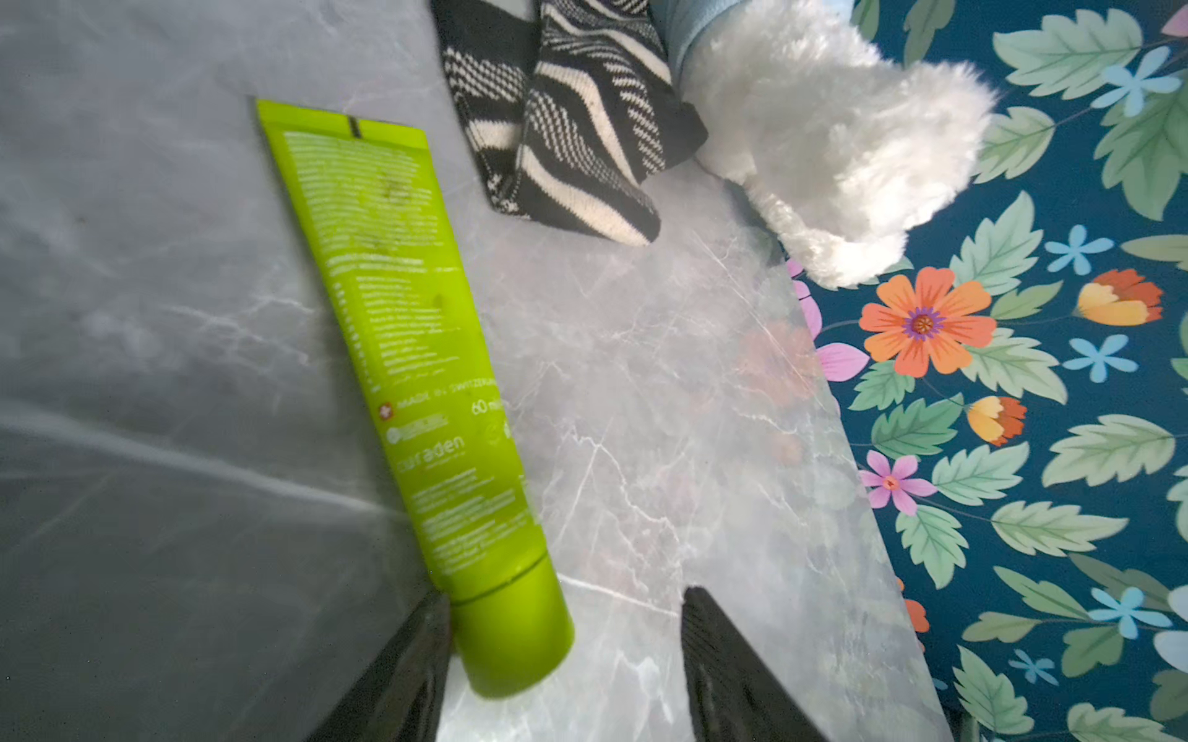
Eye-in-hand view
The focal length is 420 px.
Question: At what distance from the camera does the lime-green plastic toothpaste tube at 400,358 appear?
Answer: 10.0 cm

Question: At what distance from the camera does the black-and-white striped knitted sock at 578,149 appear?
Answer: 17.5 cm

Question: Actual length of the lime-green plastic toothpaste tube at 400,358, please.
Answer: 14.7 cm

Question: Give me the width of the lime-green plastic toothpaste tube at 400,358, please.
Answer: 3.3 cm

